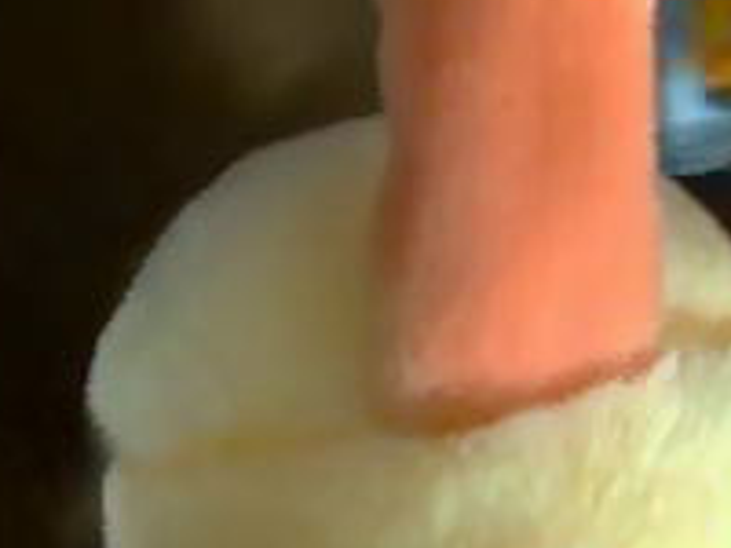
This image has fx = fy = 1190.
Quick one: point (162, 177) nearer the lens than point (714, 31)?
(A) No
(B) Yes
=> A
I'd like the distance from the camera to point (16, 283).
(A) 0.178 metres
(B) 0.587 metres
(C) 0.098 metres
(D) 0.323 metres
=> A
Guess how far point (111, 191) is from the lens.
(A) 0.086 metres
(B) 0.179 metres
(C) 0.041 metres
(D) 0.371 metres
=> B
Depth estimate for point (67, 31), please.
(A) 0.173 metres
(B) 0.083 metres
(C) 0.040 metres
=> A
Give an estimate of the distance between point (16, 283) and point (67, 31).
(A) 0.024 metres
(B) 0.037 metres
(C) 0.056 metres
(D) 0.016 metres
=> B
